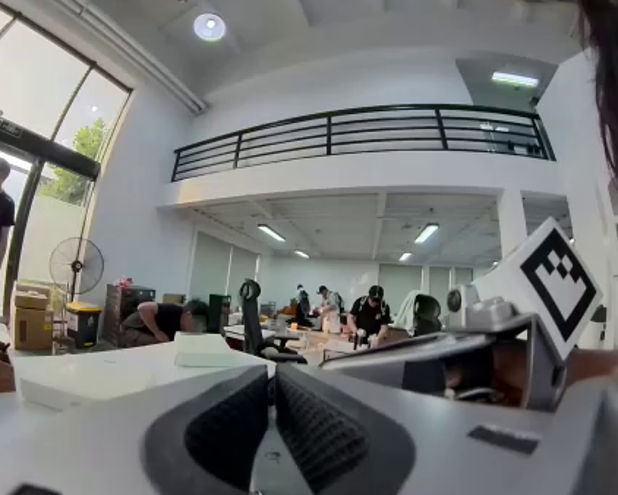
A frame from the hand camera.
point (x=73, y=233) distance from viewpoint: 2.20m
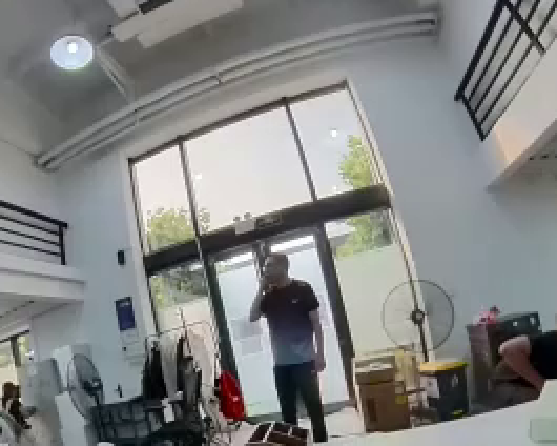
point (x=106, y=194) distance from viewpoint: 4.60m
